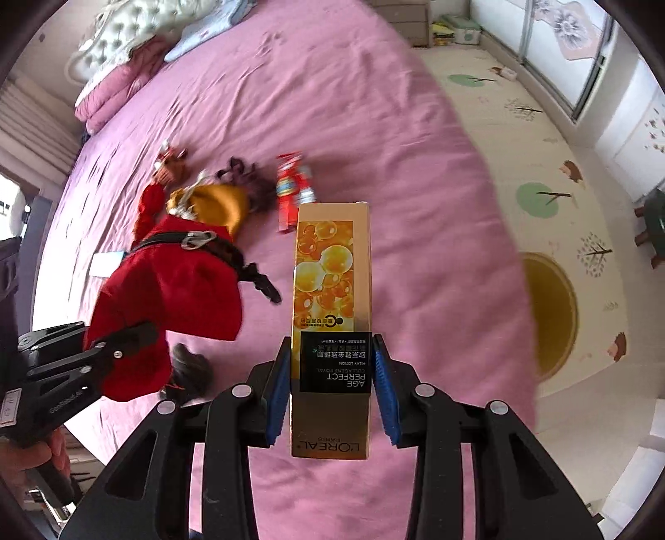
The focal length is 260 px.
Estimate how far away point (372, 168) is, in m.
0.273
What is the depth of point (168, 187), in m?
0.368
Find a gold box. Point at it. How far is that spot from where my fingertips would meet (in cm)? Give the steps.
Where the fingertips would meet: at (333, 349), depth ≈ 12.9 cm
Gold box: at (331, 376), depth ≈ 10.2 cm
Forward = object depth - fingertip depth = 10.2 - 12.9 = -2.7 cm
Right of the fingertips ≈ -0.1 cm
Down from the fingertips ≈ 0.4 cm
Total distance = sqrt(forward^2 + right^2 + down^2) = sqrt((-2.7)^2 + (-0.1)^2 + 0.4^2) = 2.7 cm
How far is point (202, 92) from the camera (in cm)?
45.4
